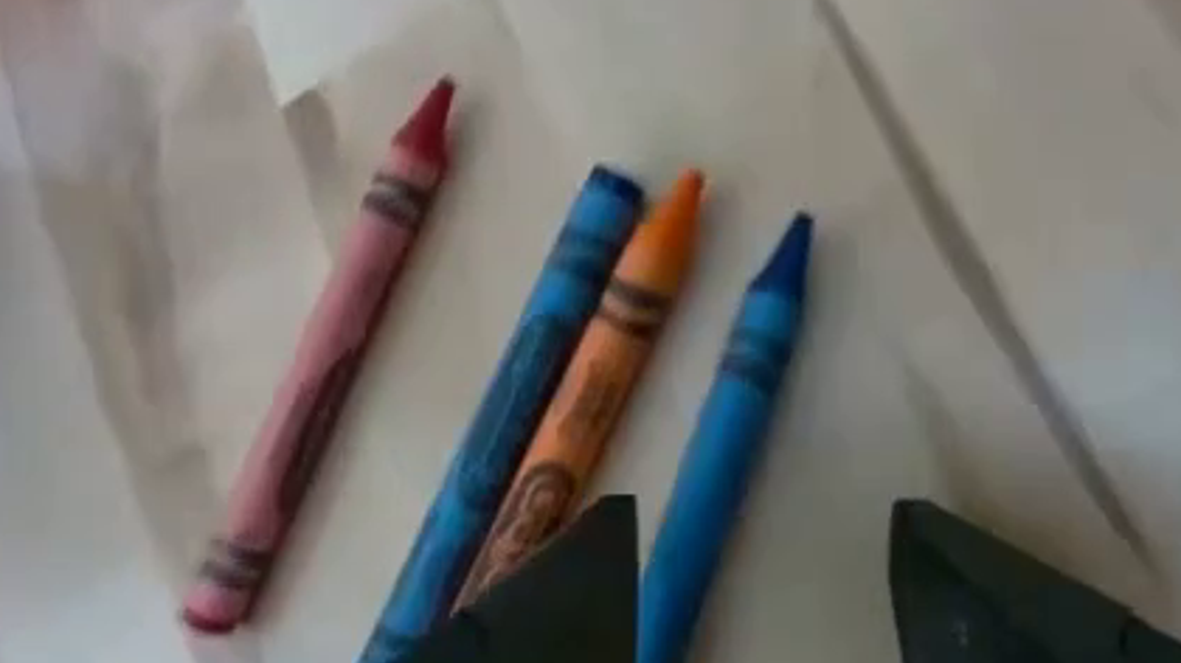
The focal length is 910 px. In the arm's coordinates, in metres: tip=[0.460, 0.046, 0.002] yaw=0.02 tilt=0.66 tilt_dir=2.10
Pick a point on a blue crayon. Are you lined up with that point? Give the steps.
Blue crayon: at (605, 212)
Where the gripper would land if lowered straight down: (784, 539)
Offset right in the image ≈ -0.021 m
Offset up in the image ≈ 0.044 m
Image right, in the arm's axes = (cos(yaw), sin(yaw)) = (cos(0.02), sin(0.02)) = (1.000, 0.020)
Image up, in the arm's axes = (-sin(yaw), cos(yaw)) = (-0.020, 1.000)
Move = offset right × image right + offset up × image up = -0.021 × (1.000, 0.020) + 0.044 × (-0.020, 1.000) = (-0.022, 0.044) m
Goal = tip + move = (0.460, 0.046) + (-0.022, 0.044) = (0.438, 0.090) m
Distance to move = √((-0.022)² + 0.044²) = 0.049 m
Lined up (within 0.02 m)? 0.049 ≥ 0.02, so no
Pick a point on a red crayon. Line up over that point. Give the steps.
Red crayon: at (375, 248)
Where the gripper would land if lowered straight down: (784, 539)
Offset right in the image ≈ -0.060 m
Offset up in the image ≈ 0.044 m
Image right, in the arm's axes = (cos(yaw), sin(yaw)) = (cos(0.02), sin(0.02)) = (1.000, 0.020)
Image up, in the arm's axes = (-sin(yaw), cos(yaw)) = (-0.020, 1.000)
Move = offset right × image right + offset up × image up = -0.060 × (1.000, 0.020) + 0.044 × (-0.020, 1.000) = (-0.061, 0.043) m
Goal = tip + move = (0.460, 0.046) + (-0.061, 0.043) = (0.399, 0.089) m
Distance to move = √((-0.061)² + 0.043²) = 0.075 m
Lined up already (within 0.02 m)? 0.075 ≥ 0.02, so no
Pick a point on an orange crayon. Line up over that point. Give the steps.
Orange crayon: at (650, 273)
Where the gripper would land if lowered straight down: (784, 539)
Offset right in the image ≈ -0.014 m
Offset up in the image ≈ 0.034 m
Image right, in the arm's axes = (cos(yaw), sin(yaw)) = (cos(0.02), sin(0.02)) = (1.000, 0.020)
Image up, in the arm's axes = (-sin(yaw), cos(yaw)) = (-0.020, 1.000)
Move = offset right × image right + offset up × image up = -0.014 × (1.000, 0.020) + 0.034 × (-0.020, 1.000) = (-0.015, 0.034) m
Goal = tip + move = (0.460, 0.046) + (-0.015, 0.034) = (0.445, 0.080) m
Distance to move = √((-0.015)² + 0.034²) = 0.037 m
Lined up already (within 0.02 m)? 0.037 ≥ 0.02, so no
